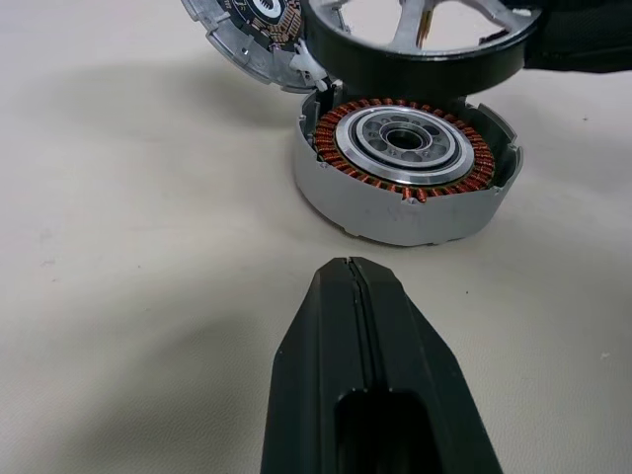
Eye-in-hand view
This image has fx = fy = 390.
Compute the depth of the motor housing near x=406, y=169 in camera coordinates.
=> 15.3 centimetres
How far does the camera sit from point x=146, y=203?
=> 15.3 centimetres
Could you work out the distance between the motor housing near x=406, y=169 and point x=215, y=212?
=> 7.7 centimetres
